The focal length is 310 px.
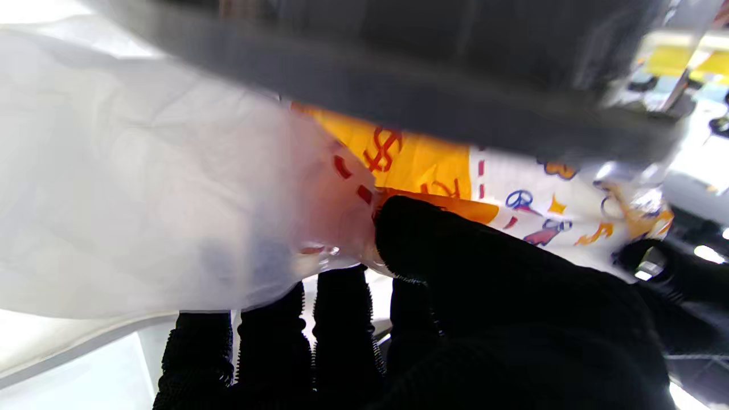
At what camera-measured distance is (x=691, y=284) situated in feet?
0.485

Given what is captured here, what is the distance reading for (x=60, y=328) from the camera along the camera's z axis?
1.273 ft
